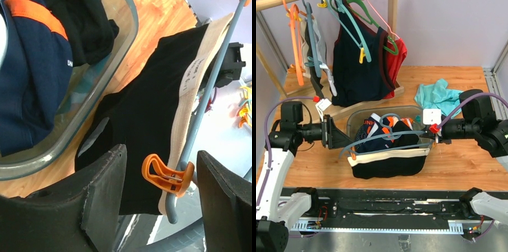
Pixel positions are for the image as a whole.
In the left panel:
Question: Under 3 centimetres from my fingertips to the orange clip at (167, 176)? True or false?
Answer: True.

